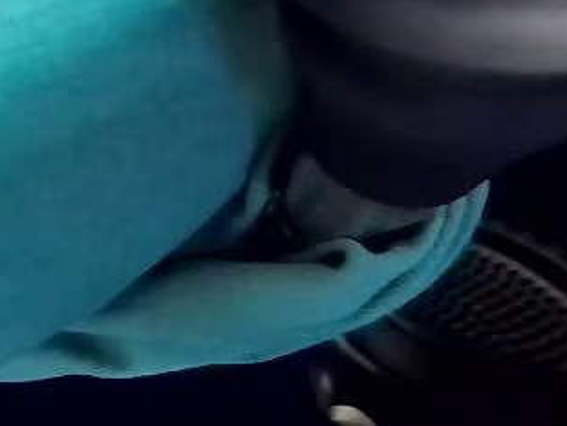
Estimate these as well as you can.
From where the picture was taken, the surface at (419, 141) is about 7.6 cm away.
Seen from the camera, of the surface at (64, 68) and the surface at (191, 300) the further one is the surface at (191, 300).
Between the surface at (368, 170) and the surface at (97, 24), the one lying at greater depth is the surface at (368, 170).
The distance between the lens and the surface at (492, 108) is 7.2 cm.
